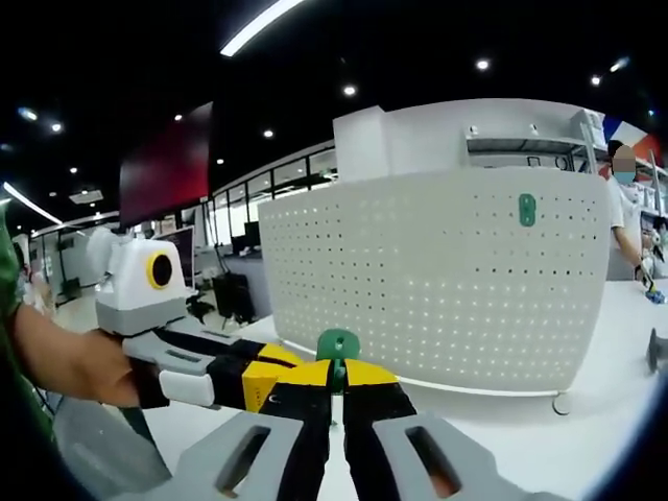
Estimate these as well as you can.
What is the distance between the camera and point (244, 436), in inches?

1.7 in

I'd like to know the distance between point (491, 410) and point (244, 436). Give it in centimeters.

39.1 cm

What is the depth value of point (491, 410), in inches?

9.0 in

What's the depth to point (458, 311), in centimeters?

29.2 cm

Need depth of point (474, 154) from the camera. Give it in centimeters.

201.3 cm

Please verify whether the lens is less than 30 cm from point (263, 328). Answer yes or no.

no

